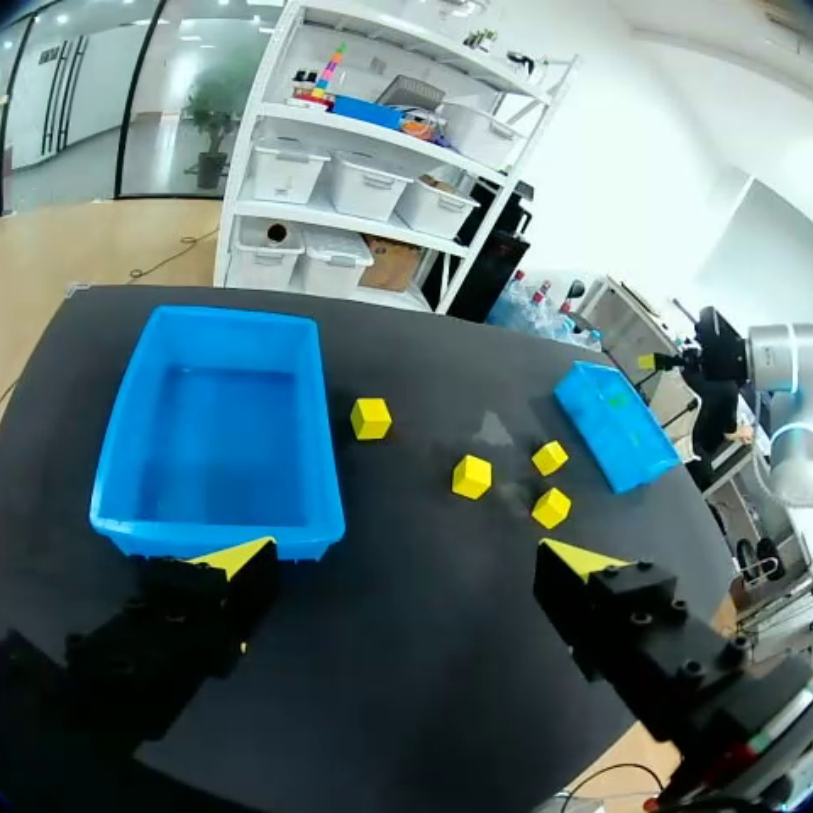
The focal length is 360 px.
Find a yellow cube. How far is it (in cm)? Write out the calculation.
Position in the image: (475, 470)
Endpoints: (465, 496), (478, 458)
Size in the image = sqrt((478 - 465)^2 + (496 - 458)^2) = 40 px
Physical size: about 4.2 cm
Depth = focal length * physical size / size in the image = 360 * 4.2 / 40 = 37.8 cm
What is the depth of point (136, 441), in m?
0.228
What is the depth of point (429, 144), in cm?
110.6
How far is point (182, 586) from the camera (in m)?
0.060
